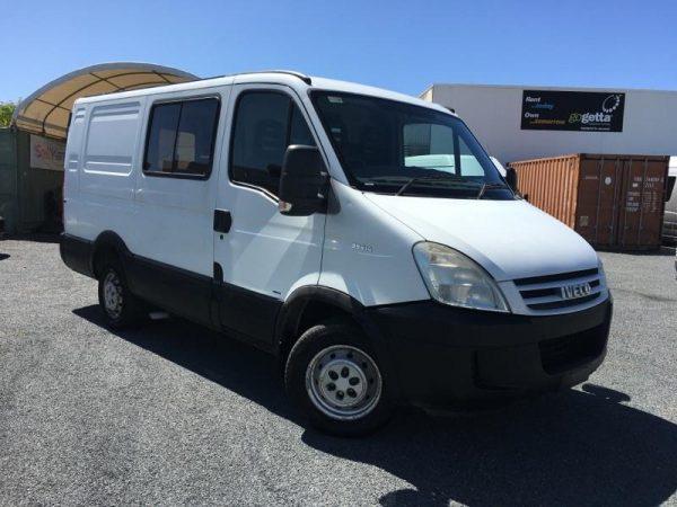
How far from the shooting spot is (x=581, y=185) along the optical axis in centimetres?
1672

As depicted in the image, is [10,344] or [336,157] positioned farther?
[10,344]

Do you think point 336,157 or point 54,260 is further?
point 54,260

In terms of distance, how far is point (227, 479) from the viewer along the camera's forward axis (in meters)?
3.32

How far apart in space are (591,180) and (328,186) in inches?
584

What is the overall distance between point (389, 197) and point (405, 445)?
1.53 meters

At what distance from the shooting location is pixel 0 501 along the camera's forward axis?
3023mm

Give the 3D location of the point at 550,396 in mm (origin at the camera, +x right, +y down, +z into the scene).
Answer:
(1604, 1082, 4648)

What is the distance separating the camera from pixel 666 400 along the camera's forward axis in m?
4.72

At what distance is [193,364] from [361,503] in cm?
257

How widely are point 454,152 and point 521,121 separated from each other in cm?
2458

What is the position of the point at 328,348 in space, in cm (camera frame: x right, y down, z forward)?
(-6, 59, 378)

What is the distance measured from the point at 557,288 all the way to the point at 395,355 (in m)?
1.01

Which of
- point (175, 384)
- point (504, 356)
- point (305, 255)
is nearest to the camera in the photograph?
point (504, 356)

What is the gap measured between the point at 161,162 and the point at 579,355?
3713mm

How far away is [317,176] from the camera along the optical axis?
366 cm

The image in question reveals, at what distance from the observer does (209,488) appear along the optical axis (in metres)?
3.23

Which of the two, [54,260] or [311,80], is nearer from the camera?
[311,80]

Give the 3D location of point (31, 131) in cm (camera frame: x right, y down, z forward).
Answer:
(-797, -317, 1588)

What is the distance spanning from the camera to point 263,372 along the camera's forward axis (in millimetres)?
5117

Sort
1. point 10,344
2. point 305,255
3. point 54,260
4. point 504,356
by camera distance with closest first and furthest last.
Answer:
1. point 504,356
2. point 305,255
3. point 10,344
4. point 54,260

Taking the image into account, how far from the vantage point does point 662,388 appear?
5008 millimetres

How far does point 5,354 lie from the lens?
536cm
